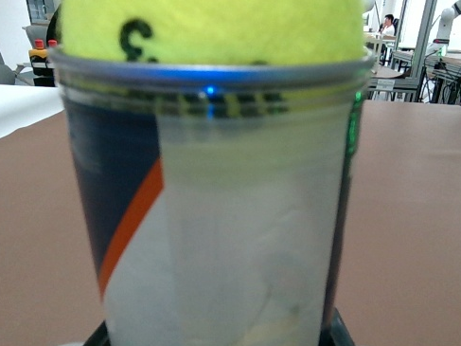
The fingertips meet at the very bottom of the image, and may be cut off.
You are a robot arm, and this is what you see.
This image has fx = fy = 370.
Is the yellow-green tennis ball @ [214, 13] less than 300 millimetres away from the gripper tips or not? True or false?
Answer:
True
